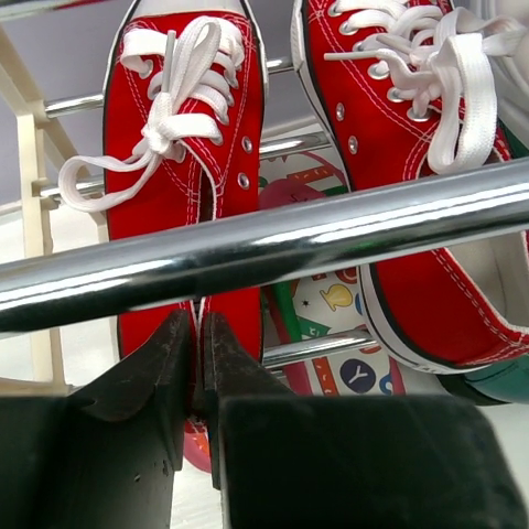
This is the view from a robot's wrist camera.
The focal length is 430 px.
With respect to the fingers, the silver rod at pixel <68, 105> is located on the left.
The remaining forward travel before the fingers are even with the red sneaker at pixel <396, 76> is 8.9 cm.
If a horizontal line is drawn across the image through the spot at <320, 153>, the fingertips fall below it.
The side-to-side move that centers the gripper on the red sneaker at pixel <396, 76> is 8.0 cm to the right.
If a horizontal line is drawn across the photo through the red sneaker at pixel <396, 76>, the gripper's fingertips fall below it.
